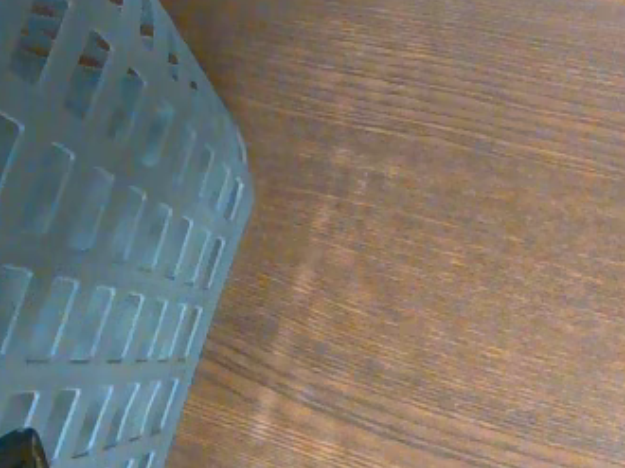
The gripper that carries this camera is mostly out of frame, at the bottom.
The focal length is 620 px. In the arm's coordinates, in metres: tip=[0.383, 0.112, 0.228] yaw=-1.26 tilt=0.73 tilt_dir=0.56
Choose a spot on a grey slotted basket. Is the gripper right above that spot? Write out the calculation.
Grey slotted basket: pixel (2, 194)
Spot straight below the gripper: (455, 417)
Offset right in the image ≈ -0.102 m
Offset up in the image ≈ 0.060 m
Image right, in the arm's axes = (cos(yaw), sin(yaw)) = (cos(-1.26), sin(-1.26)) = (0.306, -0.952)
Image up, in the arm's axes = (-sin(yaw), cos(yaw)) = (0.952, 0.306)
Move = offset right * image right + offset up * image up = -0.102 * (0.306, -0.952) + 0.060 * (0.952, 0.306) = (0.026, 0.115) m
Goal = tip + move = (0.383, 0.112) + (0.026, 0.115) = (0.409, 0.227) m
Length of the move = sqrt(0.026^2 + 0.115^2) = 0.118 m
Lined up (within 0.02 m)? 0.118 >= 0.02, so no
